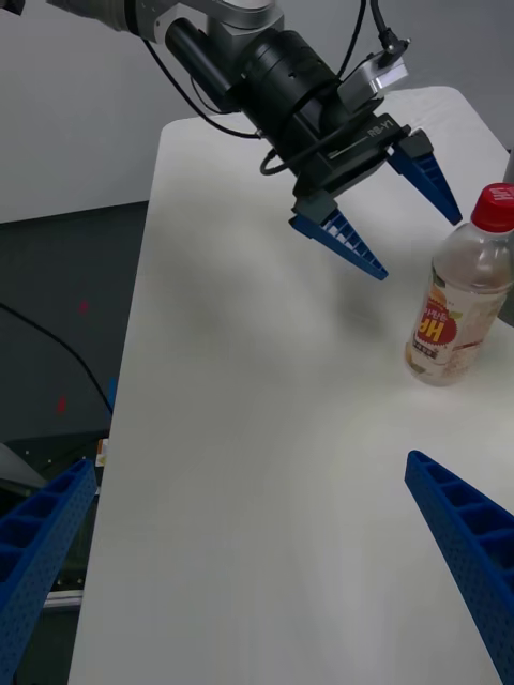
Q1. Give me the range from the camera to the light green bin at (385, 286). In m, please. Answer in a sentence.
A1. No light green bin in view, so I can't say.

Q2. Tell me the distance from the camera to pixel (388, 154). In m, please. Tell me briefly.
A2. Roughly 0.354 metres from the viewpoint.

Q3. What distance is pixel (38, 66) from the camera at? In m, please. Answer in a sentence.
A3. It's about 1.449 metres away.

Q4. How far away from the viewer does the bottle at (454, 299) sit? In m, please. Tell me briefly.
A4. Approximately 0.349 metres.

